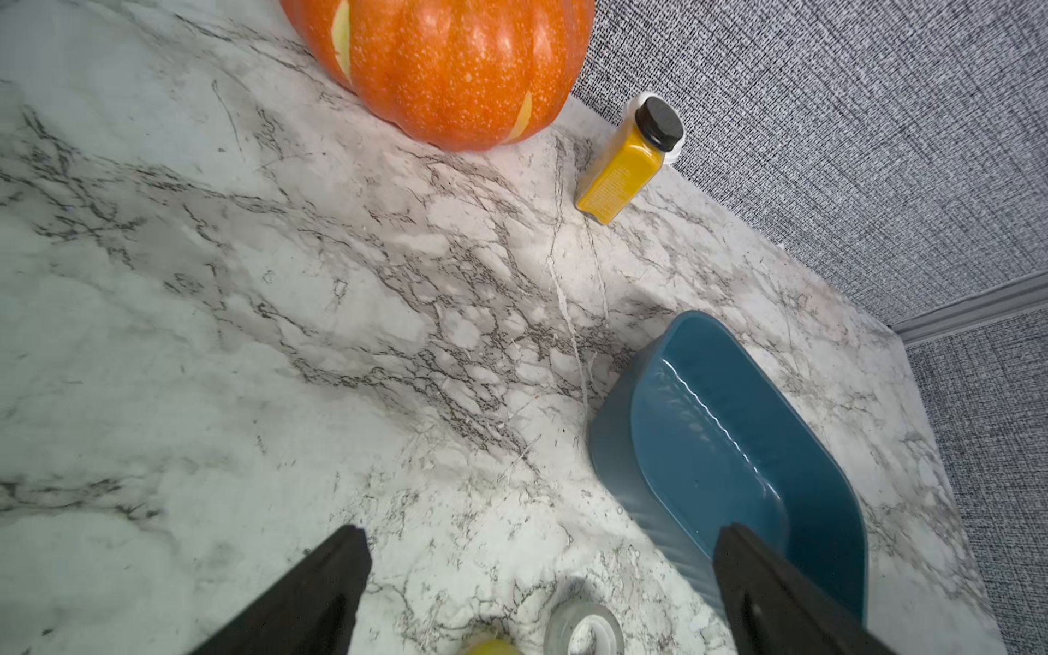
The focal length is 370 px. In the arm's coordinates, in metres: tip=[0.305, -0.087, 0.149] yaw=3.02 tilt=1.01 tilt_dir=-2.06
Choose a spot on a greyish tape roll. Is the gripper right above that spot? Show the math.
Greyish tape roll: pixel (580, 615)
Going straight down, the gripper lands at: (413, 529)
Error right in the picture: about 0.098 m
Error up in the picture: about -0.043 m
Picture right, in the arm's axes = (cos(yaw), sin(yaw)) = (cos(3.02), sin(3.02)) = (-0.993, 0.121)
Picture up, in the arm's axes = (-sin(yaw), cos(yaw)) = (-0.121, -0.993)
Move = error right * picture right + error up * picture up = 0.098 * (-0.993, 0.121) + (-0.043) * (-0.121, -0.993) = (-0.092, 0.055) m
Target = tip + move = (0.305, -0.087) + (-0.092, 0.055) = (0.213, -0.032) m
Length of the move = sqrt((-0.092)^2 + 0.055^2) = 0.107 m
Lined up (within 0.02 m)? 0.107 >= 0.02, so no
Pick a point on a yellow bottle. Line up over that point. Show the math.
Yellow bottle: pixel (649, 132)
Going straight down, the gripper lands at: (413, 529)
Error right in the picture: about 0.127 m
Error up in the picture: about 0.265 m
Picture right, in the arm's axes = (cos(yaw), sin(yaw)) = (cos(3.02), sin(3.02)) = (-0.993, 0.121)
Picture up, in the arm's axes = (-sin(yaw), cos(yaw)) = (-0.121, -0.993)
Move = error right * picture right + error up * picture up = 0.127 * (-0.993, 0.121) + 0.265 * (-0.121, -0.993) = (-0.158, -0.248) m
Target = tip + move = (0.305, -0.087) + (-0.158, -0.248) = (0.147, -0.335) m
Length of the move = sqrt((-0.158)^2 + (-0.248)^2) = 0.294 m
Lined up already (within 0.02 m)? 0.294 >= 0.02, so no
